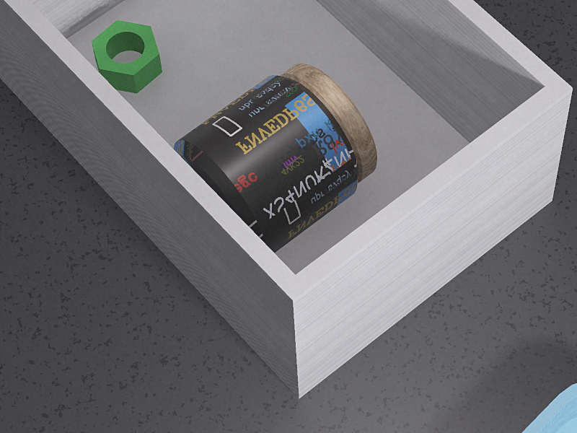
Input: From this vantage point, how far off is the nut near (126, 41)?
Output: 1.148 metres
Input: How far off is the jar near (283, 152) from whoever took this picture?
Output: 1.017 metres
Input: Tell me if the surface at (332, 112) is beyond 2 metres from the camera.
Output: No
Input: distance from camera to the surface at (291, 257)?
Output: 1.076 metres
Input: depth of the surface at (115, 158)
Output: 1.044 metres
